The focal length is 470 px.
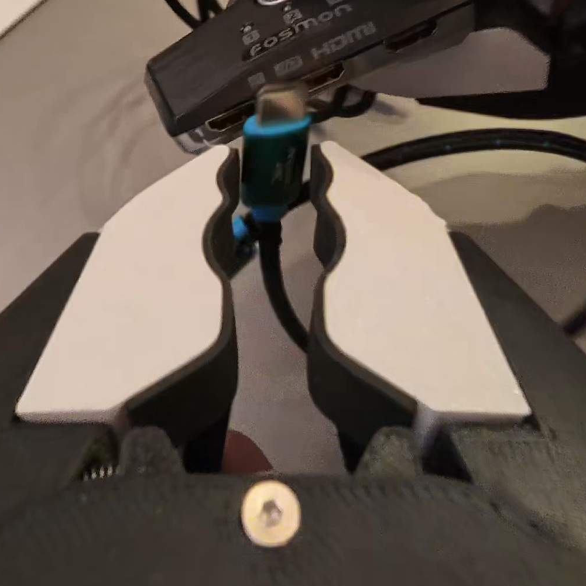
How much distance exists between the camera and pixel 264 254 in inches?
5.67

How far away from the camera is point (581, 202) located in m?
0.251

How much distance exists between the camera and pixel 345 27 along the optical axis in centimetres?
11.0

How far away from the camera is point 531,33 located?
0.400 feet

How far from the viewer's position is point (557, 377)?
7.3 centimetres

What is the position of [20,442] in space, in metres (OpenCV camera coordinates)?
(-0.034, 0.017, 0.064)

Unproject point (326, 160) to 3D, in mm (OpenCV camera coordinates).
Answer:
(8, -34, 111)

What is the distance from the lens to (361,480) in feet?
0.191

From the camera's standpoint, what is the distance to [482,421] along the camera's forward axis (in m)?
0.068

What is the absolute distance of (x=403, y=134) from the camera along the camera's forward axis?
26.2 centimetres

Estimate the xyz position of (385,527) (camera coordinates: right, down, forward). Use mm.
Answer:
(9, 22, 55)

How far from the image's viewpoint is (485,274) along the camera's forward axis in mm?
86
